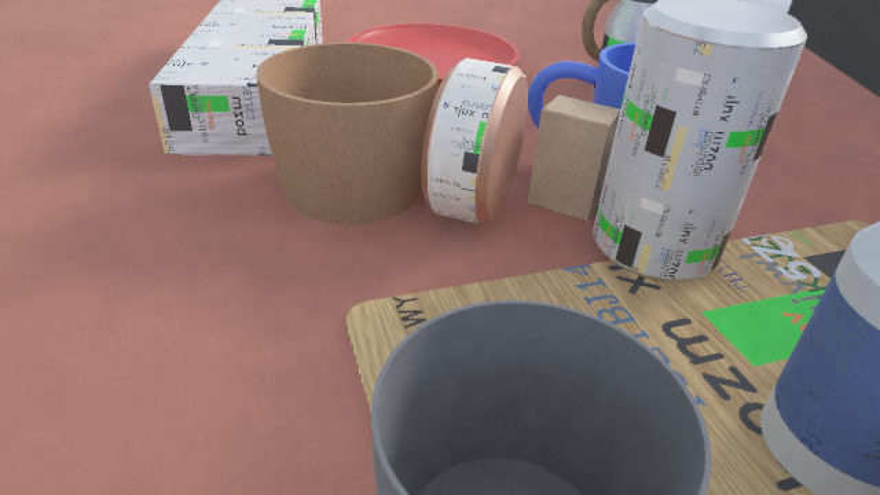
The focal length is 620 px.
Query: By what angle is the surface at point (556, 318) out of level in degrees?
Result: 89
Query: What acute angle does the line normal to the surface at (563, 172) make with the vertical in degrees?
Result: 90
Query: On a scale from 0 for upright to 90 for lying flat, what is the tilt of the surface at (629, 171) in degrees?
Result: 0
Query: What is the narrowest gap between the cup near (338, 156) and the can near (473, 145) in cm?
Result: 0.7
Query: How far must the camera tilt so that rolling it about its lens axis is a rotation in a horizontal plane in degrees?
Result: 55
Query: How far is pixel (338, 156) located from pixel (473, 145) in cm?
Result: 6.8
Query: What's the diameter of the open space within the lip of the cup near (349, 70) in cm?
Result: 9.0
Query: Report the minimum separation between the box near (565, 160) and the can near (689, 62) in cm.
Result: 0.7
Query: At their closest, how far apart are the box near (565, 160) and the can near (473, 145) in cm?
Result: 1.1
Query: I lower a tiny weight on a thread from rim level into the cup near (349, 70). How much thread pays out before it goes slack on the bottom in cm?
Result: 6.7
